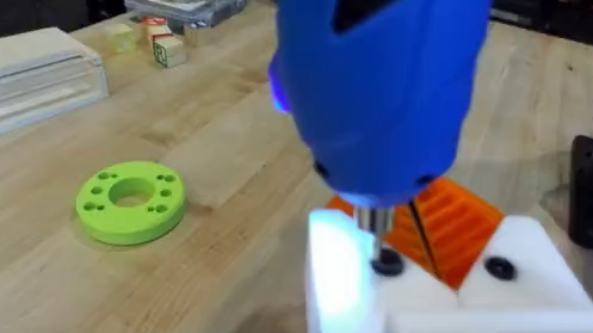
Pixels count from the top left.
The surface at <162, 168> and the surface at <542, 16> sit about 60.6 in from each other.
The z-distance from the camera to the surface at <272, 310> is 12.5 in.
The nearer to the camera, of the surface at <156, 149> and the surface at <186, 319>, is the surface at <186, 319>.
